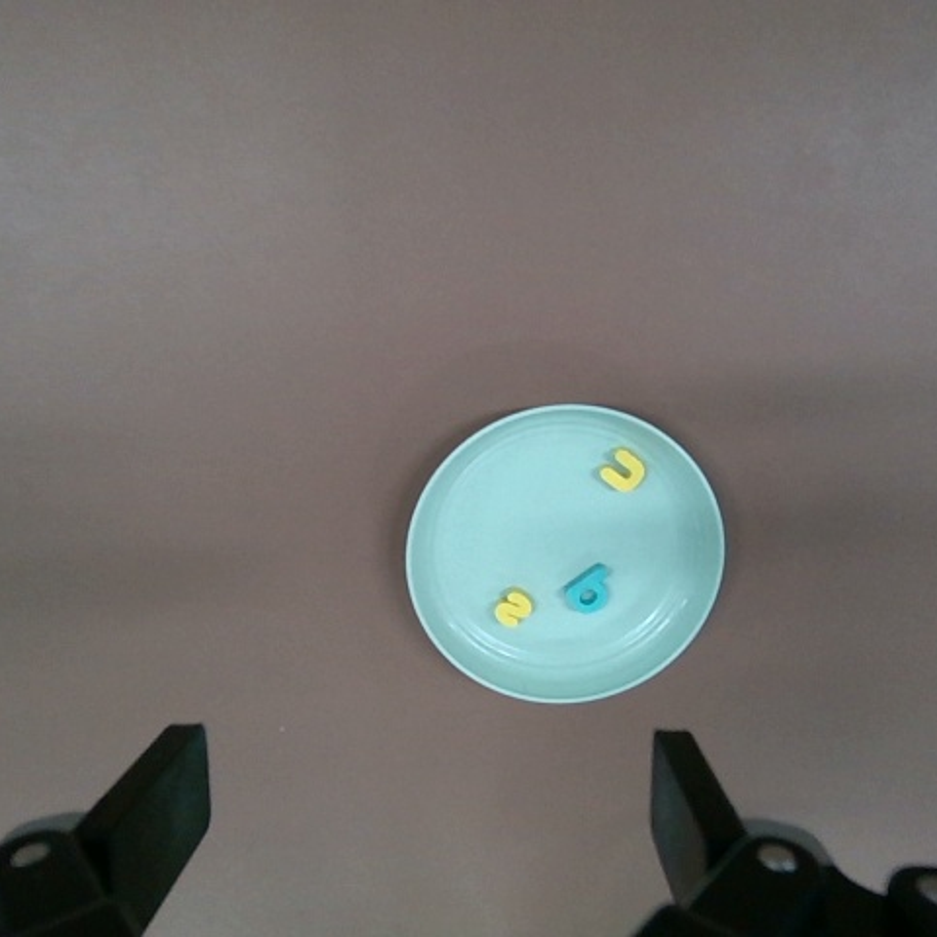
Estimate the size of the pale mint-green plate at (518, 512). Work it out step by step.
Physical span ~ 19.7 cm
Edges: (407, 553), (723, 553)
Span in the image = 723 - 407 = 316 px
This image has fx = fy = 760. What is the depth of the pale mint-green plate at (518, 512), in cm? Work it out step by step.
Depth = focal length * physical span / span in the image = 760 * 19.7 / 316 = 47.4 cm
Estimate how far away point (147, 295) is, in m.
0.446
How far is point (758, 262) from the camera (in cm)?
44.6
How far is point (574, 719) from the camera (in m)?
0.526
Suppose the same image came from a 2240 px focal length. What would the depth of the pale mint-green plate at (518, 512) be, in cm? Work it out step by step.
Depth = focal length * physical span / span in the image = 2240 * 19.7 / 316 = 139.6 cm
